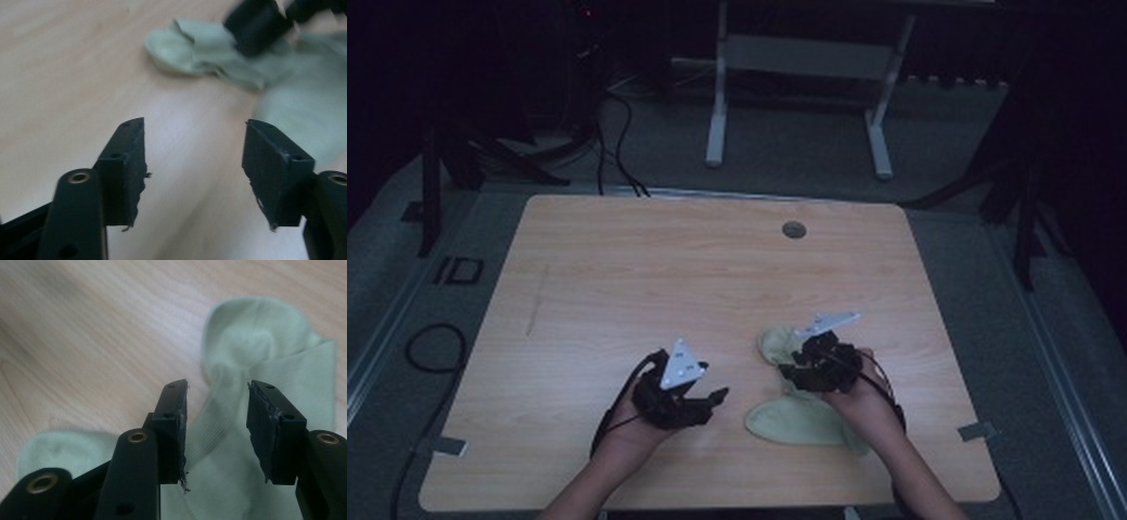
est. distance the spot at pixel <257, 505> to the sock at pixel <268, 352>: 8.5cm
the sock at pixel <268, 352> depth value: 13.9cm
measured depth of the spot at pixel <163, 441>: 7.7cm
